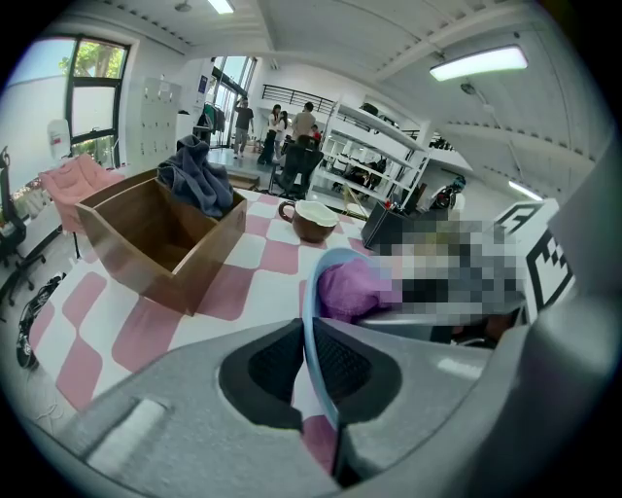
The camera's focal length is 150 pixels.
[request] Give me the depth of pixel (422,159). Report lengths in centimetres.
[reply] Approximately 223.8 cm
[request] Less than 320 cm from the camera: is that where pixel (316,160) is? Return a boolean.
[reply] True
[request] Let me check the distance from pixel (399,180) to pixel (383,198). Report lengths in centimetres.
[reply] Approximately 69.7 cm
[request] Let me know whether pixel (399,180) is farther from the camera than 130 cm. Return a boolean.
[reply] True
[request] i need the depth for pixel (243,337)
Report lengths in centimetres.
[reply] Approximately 6.7 cm
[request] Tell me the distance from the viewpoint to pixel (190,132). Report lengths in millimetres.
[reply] Approximately 2160 mm
